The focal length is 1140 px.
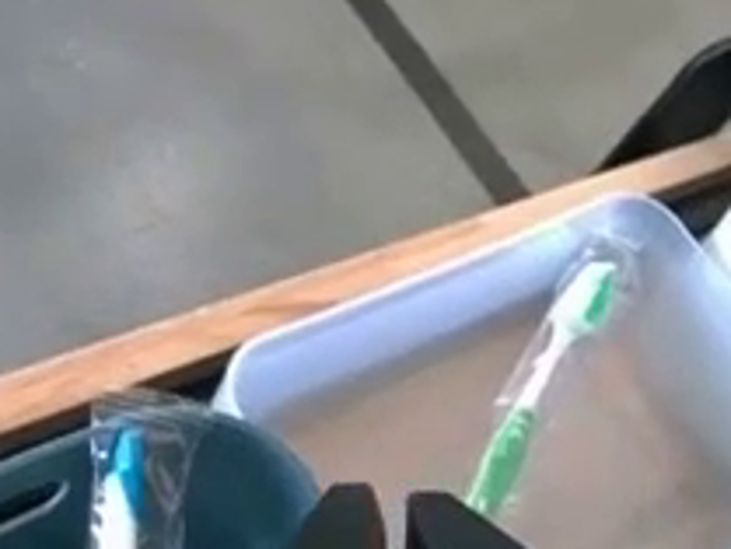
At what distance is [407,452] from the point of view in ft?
1.220

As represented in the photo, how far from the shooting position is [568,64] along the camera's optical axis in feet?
6.705

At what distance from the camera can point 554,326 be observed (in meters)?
0.394

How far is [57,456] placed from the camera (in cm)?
24.9

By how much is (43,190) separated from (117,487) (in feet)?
4.209

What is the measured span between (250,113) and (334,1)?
1.063 feet

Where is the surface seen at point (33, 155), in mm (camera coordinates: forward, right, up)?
(1489, -442, 156)

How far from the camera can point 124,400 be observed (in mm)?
258

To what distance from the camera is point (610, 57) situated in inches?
82.70

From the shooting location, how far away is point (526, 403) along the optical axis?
37.8 cm

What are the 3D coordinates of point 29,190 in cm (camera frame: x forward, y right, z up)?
(145.7, -43.8, 10.8)

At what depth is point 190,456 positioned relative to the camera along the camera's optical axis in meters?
0.266

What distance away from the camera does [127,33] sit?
1.686 meters

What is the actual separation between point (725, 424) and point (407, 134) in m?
1.414

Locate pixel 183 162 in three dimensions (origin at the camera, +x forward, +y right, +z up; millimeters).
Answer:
(1583, -256, 154)

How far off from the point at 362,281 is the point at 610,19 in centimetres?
186.5
